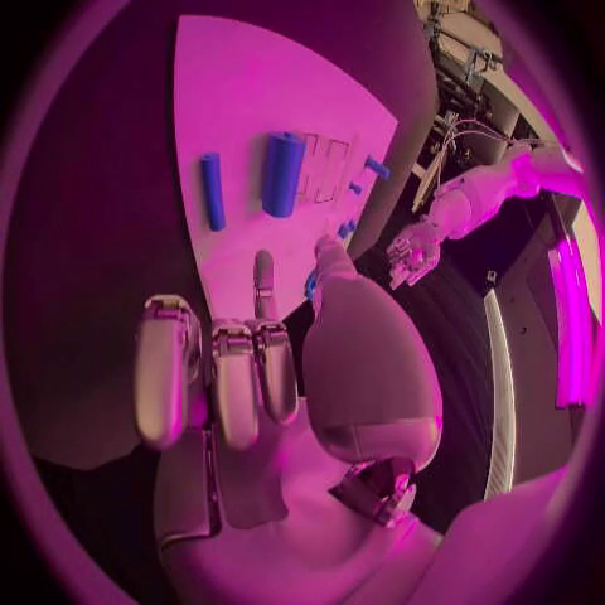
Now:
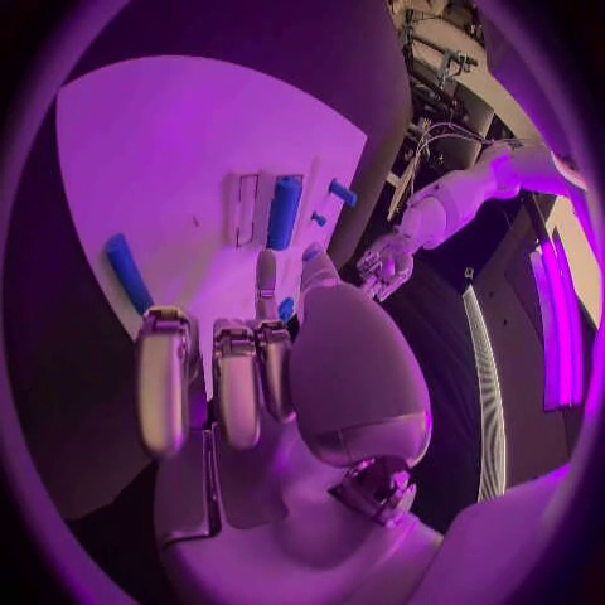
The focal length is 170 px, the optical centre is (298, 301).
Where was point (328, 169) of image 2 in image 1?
[364, 145]
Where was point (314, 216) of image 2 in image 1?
[351, 185]
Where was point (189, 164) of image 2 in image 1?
[265, 113]
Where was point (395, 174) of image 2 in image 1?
[420, 166]
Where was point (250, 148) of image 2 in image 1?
[309, 112]
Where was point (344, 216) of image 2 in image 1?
[374, 195]
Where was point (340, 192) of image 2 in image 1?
[375, 167]
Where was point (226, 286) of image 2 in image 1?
[275, 231]
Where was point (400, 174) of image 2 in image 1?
[426, 166]
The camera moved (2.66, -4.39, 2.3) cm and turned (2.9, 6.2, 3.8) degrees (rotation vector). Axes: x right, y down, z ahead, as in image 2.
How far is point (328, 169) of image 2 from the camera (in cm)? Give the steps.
In image 1: (364, 145)
Lens distortion: too large to triangulate
Depth by eye ~ 22.0 cm
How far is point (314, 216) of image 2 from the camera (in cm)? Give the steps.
In image 1: (351, 185)
Lens distortion: too large to triangulate
Depth by eye ~ 24.7 cm
